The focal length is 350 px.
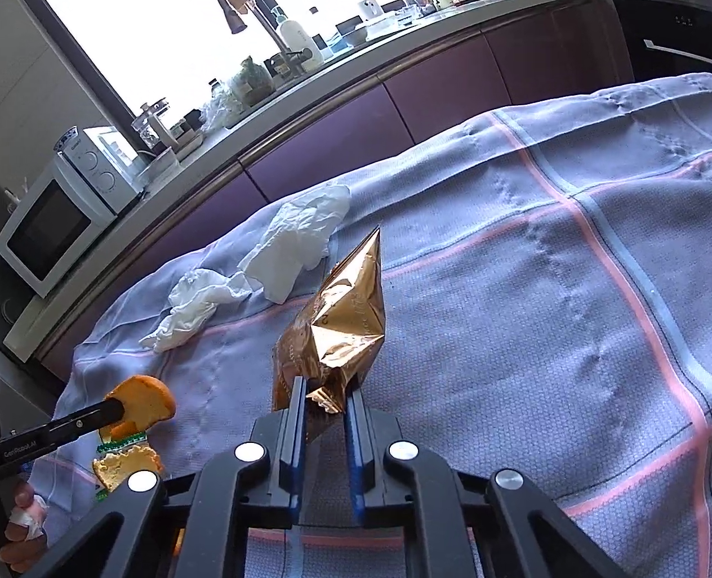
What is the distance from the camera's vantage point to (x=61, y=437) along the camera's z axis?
6.07 inches

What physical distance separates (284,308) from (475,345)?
0.14 metres

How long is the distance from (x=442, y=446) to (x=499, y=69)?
917 mm

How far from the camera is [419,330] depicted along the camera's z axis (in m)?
0.17

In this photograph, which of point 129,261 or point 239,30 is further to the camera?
point 239,30

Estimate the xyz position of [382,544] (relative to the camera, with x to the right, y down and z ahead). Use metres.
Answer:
(0.012, 0.093, 0.102)

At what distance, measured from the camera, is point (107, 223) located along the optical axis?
692 millimetres

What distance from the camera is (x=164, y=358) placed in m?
0.27

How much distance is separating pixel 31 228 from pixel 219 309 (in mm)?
832

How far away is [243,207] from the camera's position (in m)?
0.65

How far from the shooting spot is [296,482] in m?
0.07

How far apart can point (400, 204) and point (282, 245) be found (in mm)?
92

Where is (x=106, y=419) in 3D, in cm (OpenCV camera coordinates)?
(-18.2, 9.6, 19.5)

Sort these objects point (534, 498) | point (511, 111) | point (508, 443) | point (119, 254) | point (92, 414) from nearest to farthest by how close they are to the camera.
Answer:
1. point (534, 498)
2. point (508, 443)
3. point (92, 414)
4. point (511, 111)
5. point (119, 254)

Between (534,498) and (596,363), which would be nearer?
(534,498)

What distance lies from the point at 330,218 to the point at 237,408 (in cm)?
15.3

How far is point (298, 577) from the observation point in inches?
4.03

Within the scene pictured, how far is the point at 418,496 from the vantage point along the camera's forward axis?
0.202 ft

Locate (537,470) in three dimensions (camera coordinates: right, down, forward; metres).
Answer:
(0.064, 0.061, 0.096)

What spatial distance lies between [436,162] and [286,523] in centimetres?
25.7

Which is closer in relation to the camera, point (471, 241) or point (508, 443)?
point (508, 443)

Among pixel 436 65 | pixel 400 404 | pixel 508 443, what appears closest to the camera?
pixel 508 443

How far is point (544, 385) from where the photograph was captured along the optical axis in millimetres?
118
